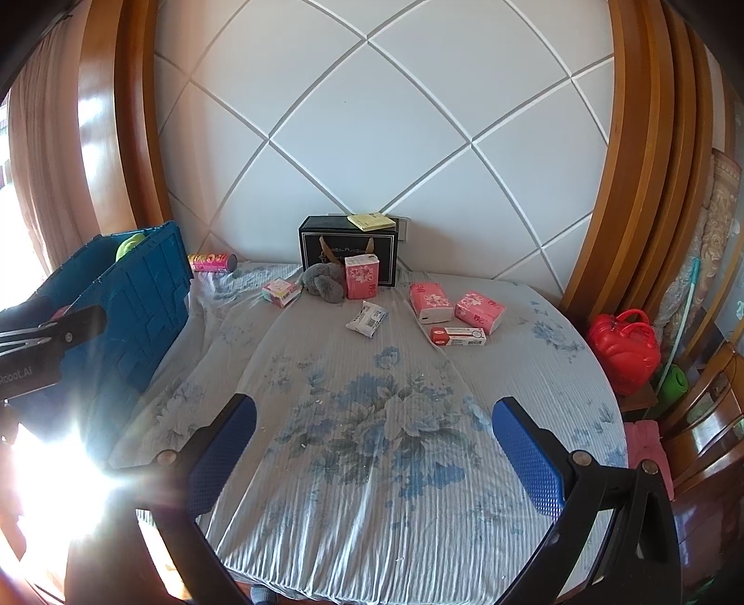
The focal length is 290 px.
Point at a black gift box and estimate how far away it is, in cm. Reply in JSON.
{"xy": [344, 240], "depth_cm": 76.9}
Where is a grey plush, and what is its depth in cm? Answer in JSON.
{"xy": [324, 280], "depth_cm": 78.0}
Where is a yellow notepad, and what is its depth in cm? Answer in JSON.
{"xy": [370, 221], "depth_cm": 77.1}
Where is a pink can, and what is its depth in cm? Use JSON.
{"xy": [202, 263], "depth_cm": 89.6}
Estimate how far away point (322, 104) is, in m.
0.635
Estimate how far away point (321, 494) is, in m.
0.401
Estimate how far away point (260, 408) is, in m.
0.525
